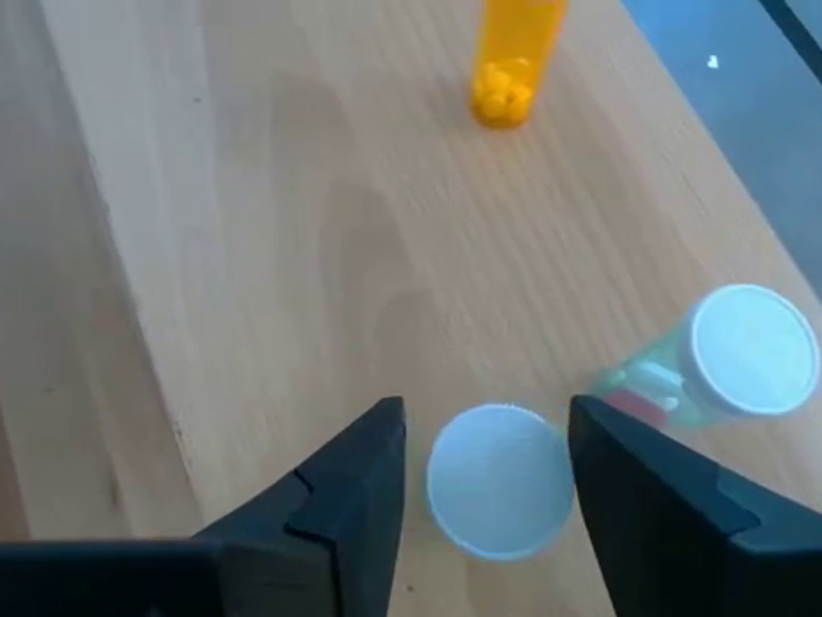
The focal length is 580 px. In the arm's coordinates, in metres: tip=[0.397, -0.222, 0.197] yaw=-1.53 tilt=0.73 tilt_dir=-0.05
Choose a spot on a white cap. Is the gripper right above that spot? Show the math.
White cap: pixel (500, 478)
Going straight down, the gripper lands at: (498, 416)
Offset right in the image: about -0.001 m
Offset up in the image: about -0.012 m
Image right, in the arm's axes = (cos(yaw), sin(yaw)) = (cos(-1.53), sin(-1.53)) = (0.041, -0.999)
Image up, in the arm's axes = (-sin(yaw), cos(yaw)) = (0.999, 0.041)
Move = offset right * image right + offset up * image up = -0.001 * (0.041, -0.999) + (-0.012) * (0.999, 0.041) = (-0.012, 0.001) m
Target = tip + move = (0.397, -0.222) + (-0.012, 0.001) = (0.385, -0.221) m
Length of the move = sqrt((-0.012)^2 + 0.001^2) = 0.012 m
Lined up (within 0.02 m)? 0.012 < 0.02, so yes
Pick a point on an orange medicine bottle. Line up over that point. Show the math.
Orange medicine bottle: pixel (516, 31)
Going straight down, the gripper lands at: (498, 416)
Offset right in the image: about 0.013 m
Offset up in the image: about 0.116 m
Image right, in the arm's axes = (cos(yaw), sin(yaw)) = (cos(-1.53), sin(-1.53)) = (0.041, -0.999)
Image up, in the arm's axes = (-sin(yaw), cos(yaw)) = (0.999, 0.041)
Move = offset right * image right + offset up * image up = 0.013 * (0.041, -0.999) + 0.116 * (0.999, 0.041) = (0.116, -0.008) m
Target = tip + move = (0.397, -0.222) + (0.116, -0.008) = (0.513, -0.230) m
Length of the move = sqrt(0.116^2 + (-0.008)^2) = 0.116 m
Lined up already (within 0.02 m)? 0.116 >= 0.02, so no
